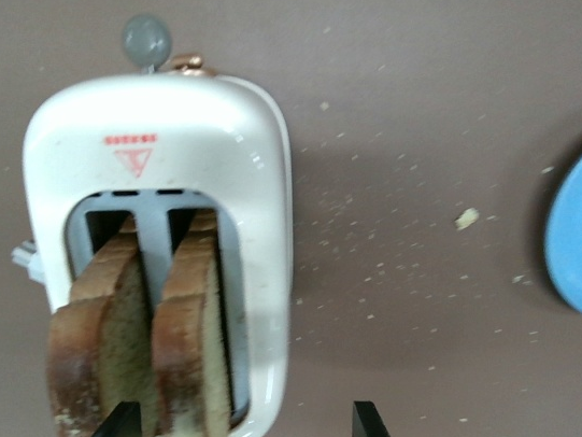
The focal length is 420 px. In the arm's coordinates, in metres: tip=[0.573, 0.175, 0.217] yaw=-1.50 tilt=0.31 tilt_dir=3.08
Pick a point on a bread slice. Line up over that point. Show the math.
Bread slice: at (189, 365)
Where the gripper would land: (258, 330)
Gap right in the picture ~ -0.020 m
Gap up in the picture ~ 0.023 m, ignoring height (the point only appears below the landing spot because of the viewpoint)
Picture right, in the arm's axes = (cos(yaw), sin(yaw)) = (cos(-1.50), sin(-1.50)) = (0.071, -0.997)
Picture up, in the arm's axes = (-sin(yaw), cos(yaw)) = (0.997, 0.071)
Move = gap right * picture right + gap up * picture up = -0.020 * (0.071, -0.997) + 0.023 * (0.997, 0.071) = (0.022, 0.022) m
Goal = tip + move = (0.573, 0.175) + (0.022, 0.022) = (0.595, 0.197) m
Length of the move = sqrt(0.022**2 + 0.022**2) = 0.031 m
Already lined up (within 0.02 m)? 0.031 >= 0.02, so no
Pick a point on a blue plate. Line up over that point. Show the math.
Blue plate: at (579, 241)
Where the gripper would land: (258, 330)
Gap right in the picture ~ 0.269 m
Gap up in the picture ~ -0.012 m, ignoring height (the point only appears above the landing spot because of the viewpoint)
Picture right, in the arm's axes = (cos(yaw), sin(yaw)) = (cos(-1.50), sin(-1.50)) = (0.071, -0.997)
Picture up, in the arm's axes = (-sin(yaw), cos(yaw)) = (0.997, 0.071)
Move = gap right * picture right + gap up * picture up = 0.269 * (0.071, -0.997) + (-0.012) * (0.997, 0.071) = (0.007, -0.269) m
Goal = tip + move = (0.573, 0.175) + (0.007, -0.269) = (0.580, -0.094) m
Length of the move = sqrt(0.007**2 + (-0.269)**2) = 0.269 m
Already lined up (within 0.02 m)? 0.269 >= 0.02, so no
